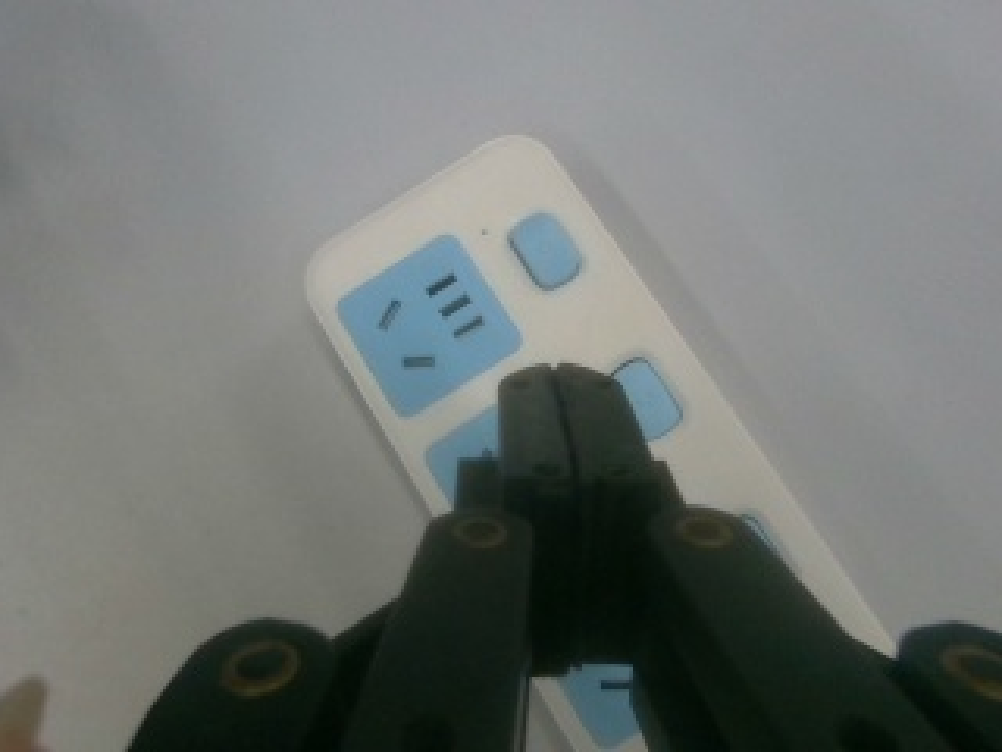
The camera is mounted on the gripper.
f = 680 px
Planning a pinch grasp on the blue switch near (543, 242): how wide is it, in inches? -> 0.5 inches
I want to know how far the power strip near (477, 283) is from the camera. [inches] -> 6.4 inches
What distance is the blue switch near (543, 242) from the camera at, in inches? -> 6.4 inches
